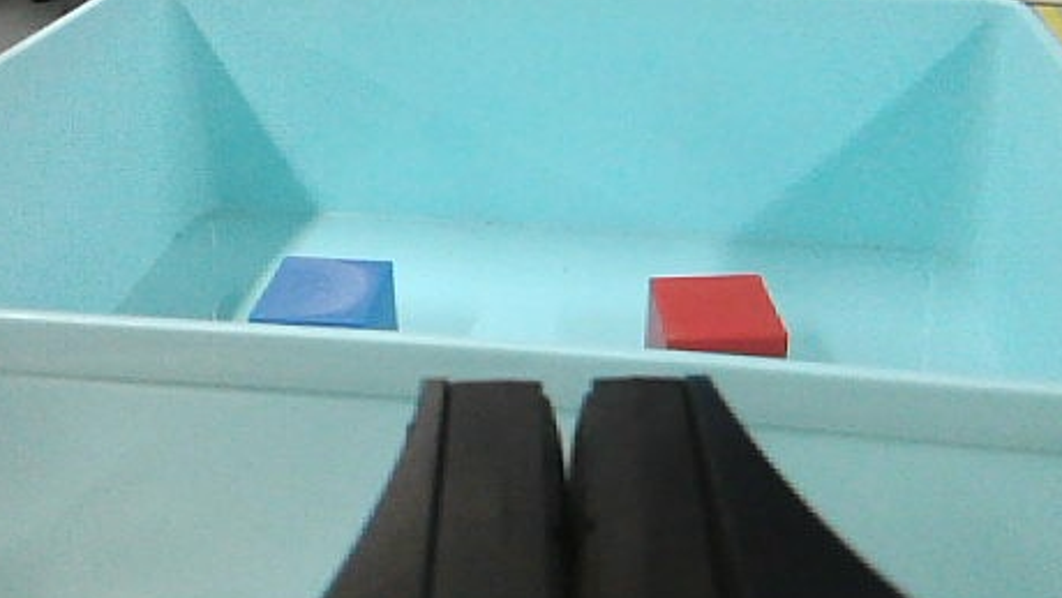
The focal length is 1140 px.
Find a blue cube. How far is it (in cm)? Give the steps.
Pixel: (322, 292)
Edge pixels: (265, 289), (394, 296)
Size in the image = √((394 - 265)² + (296 - 289)²) = 129 px
Real size ≈ 3.7 cm
Distance from the camera = focal length · real size / size in the image = 1140 · 3.7 / 129 = 32.7 cm
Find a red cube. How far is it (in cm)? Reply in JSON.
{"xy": [714, 315], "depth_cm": 32.2}
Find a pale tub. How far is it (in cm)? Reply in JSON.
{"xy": [56, 486], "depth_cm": 24.0}
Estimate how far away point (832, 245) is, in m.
0.42
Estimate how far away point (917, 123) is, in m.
0.40
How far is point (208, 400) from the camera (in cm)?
22.3
